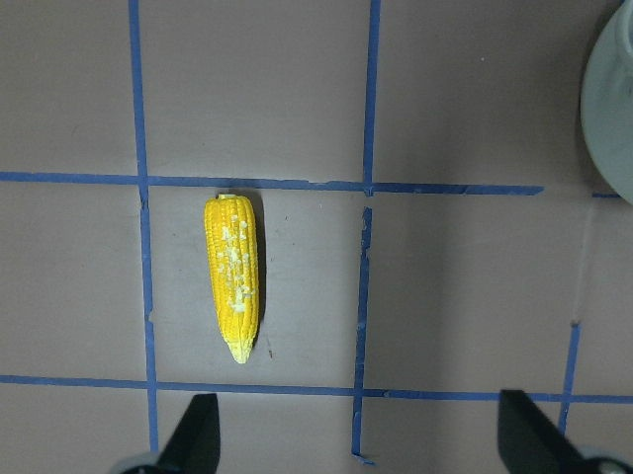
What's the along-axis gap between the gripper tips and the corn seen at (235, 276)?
29.5 centimeters ahead.

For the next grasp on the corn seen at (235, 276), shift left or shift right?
Pretty sure it's left.

